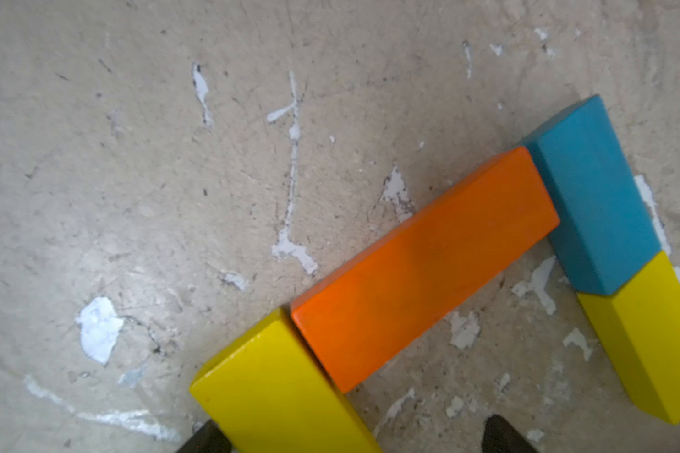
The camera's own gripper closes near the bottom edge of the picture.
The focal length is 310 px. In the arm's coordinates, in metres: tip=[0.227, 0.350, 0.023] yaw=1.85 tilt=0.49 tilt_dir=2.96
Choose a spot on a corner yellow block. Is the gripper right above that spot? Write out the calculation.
Corner yellow block: at (291, 414)
Going straight down, the gripper lands at: (354, 435)
Offset right in the picture ≈ -0.019 m
Offset up in the picture ≈ 0.010 m
Picture right, in the arm's axes = (cos(yaw), sin(yaw)) = (cos(1.85), sin(1.85)) = (-0.276, 0.961)
Picture up, in the arm's axes = (-sin(yaw), cos(yaw)) = (-0.961, -0.276)
Move = offset right × picture right + offset up × picture up = -0.019 × (-0.276, 0.961) + 0.010 × (-0.961, -0.276) = (-0.004, -0.021) m
Target = tip + move = (0.227, 0.350) + (-0.004, -0.021) = (0.223, 0.329) m
Distance to move = √((-0.004)² + (-0.021)²) = 0.021 m
Lined up (within 0.02 m)? 0.021 ≥ 0.02, so no
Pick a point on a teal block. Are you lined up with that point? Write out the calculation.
Teal block: at (593, 199)
Going straight down, the gripper lands at: (354, 435)
Offset right in the picture ≈ 0.082 m
Offset up in the picture ≈ 0.070 m
Picture right, in the arm's axes = (cos(yaw), sin(yaw)) = (cos(1.85), sin(1.85)) = (-0.276, 0.961)
Picture up, in the arm's axes = (-sin(yaw), cos(yaw)) = (-0.961, -0.276)
Move = offset right × picture right + offset up × picture up = 0.082 × (-0.276, 0.961) + 0.070 × (-0.961, -0.276) = (-0.090, 0.059) m
Target = tip + move = (0.227, 0.350) + (-0.090, 0.059) = (0.137, 0.409) m
Distance to move = √((-0.090)² + 0.059²) = 0.108 m
Lined up (within 0.02 m)? 0.108 ≥ 0.02, so no
